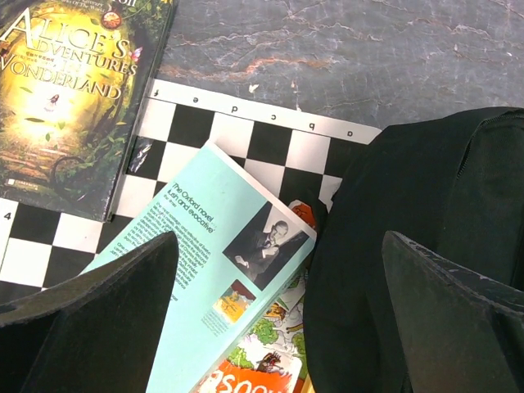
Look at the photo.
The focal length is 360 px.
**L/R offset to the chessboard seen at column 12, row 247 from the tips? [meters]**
0.233 meters left

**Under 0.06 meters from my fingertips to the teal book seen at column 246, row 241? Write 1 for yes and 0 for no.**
0

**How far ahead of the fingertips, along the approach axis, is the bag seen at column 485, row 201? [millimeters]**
101 millimeters

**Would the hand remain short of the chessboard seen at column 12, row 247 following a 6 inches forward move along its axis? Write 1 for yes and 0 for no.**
0

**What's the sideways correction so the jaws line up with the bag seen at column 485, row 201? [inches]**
6.6 inches right

